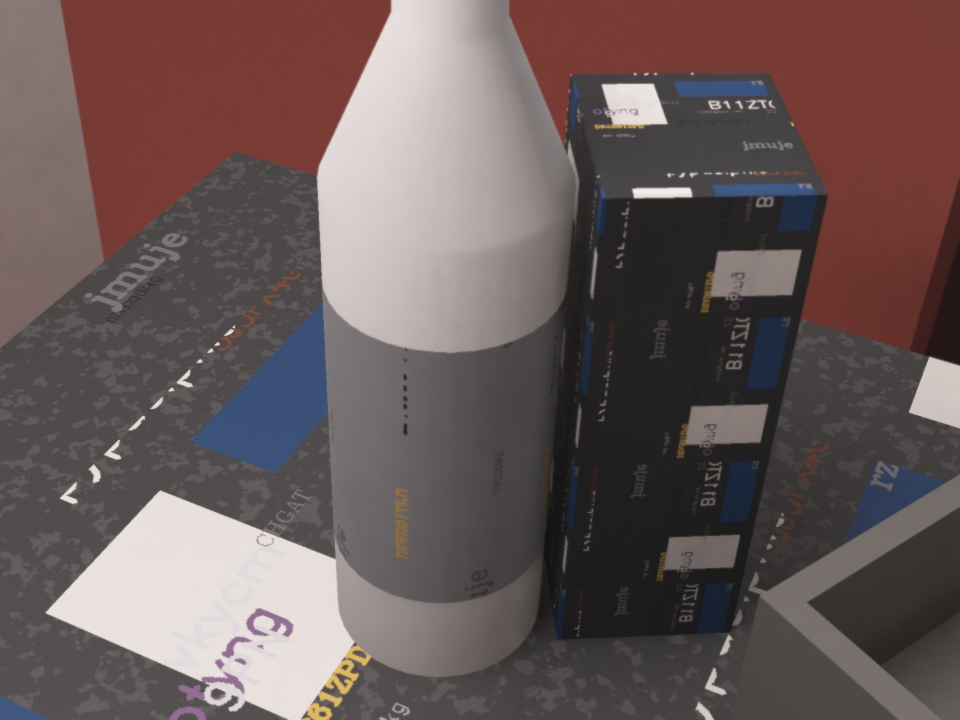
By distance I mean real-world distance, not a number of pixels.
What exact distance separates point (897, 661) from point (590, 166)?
0.23 meters

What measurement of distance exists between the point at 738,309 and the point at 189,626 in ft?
0.77

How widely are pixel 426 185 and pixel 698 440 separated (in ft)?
0.45

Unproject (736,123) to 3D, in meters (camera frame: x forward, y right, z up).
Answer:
(0.431, 0.078, 0.072)

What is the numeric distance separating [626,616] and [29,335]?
0.31m

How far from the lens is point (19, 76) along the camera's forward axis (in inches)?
30.43

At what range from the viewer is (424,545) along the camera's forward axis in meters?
0.46

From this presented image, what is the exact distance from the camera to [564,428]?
48.7cm

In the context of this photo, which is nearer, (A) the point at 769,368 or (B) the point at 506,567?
(A) the point at 769,368

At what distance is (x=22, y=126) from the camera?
788 mm

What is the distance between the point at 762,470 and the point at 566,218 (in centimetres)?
12.2

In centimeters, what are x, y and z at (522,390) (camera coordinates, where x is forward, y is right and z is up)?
(43.2, 1.3, -0.9)

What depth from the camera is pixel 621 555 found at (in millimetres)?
494

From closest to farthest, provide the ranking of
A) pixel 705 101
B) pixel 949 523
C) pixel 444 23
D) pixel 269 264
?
1. pixel 444 23
2. pixel 705 101
3. pixel 949 523
4. pixel 269 264

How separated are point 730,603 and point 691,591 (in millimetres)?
17

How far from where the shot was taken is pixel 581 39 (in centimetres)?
287.6

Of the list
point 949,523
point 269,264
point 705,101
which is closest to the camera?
point 705,101

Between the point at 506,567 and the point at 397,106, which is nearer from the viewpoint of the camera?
the point at 397,106

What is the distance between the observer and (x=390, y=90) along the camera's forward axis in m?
0.38

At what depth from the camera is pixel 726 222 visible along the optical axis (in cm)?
40.7

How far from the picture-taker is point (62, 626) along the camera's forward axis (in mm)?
519

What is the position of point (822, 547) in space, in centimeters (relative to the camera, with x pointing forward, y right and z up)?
(56.1, 13.6, -7.4)

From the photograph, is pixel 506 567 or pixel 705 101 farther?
pixel 506 567
